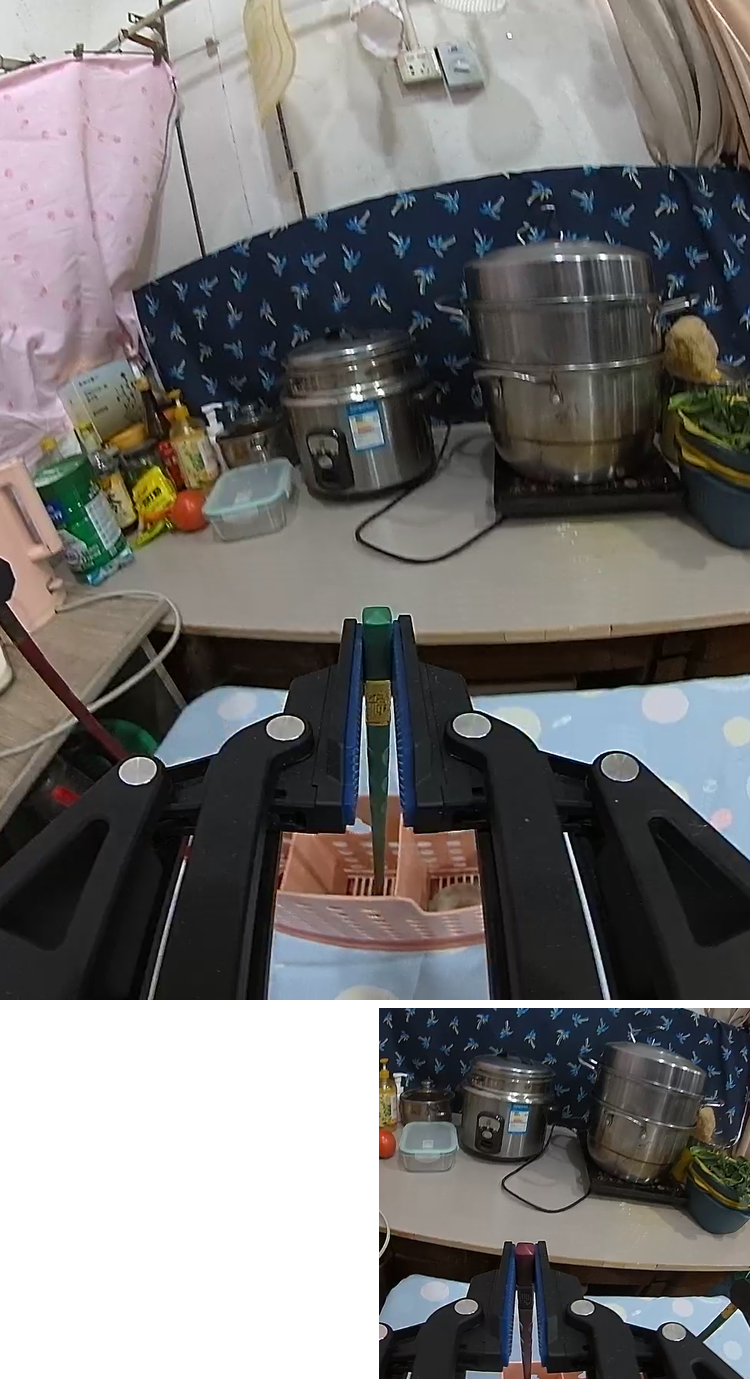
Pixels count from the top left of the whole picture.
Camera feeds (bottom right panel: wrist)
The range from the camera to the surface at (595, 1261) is 0.549m.
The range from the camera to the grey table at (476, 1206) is 0.603m.
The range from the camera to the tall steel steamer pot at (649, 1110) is 0.624m.
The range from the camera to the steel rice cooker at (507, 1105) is 0.680m.
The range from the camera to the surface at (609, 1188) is 0.720m.
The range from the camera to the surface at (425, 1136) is 0.683m.
